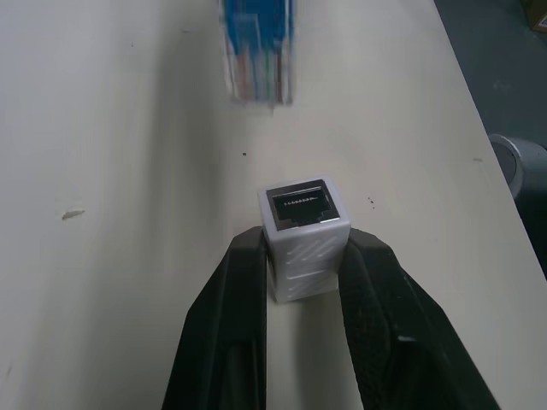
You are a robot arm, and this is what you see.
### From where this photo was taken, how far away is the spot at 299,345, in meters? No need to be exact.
The camera is 0.10 meters from the spot at 299,345.

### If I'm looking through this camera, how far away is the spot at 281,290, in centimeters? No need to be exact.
Somewhere near 10 centimeters.

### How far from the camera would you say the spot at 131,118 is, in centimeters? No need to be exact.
It's about 14 centimeters away.

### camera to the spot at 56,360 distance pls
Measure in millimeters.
The depth is 94 millimeters.

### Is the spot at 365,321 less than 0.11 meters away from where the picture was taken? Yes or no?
Yes

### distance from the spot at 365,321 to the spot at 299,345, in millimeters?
Just about 33 millimeters.

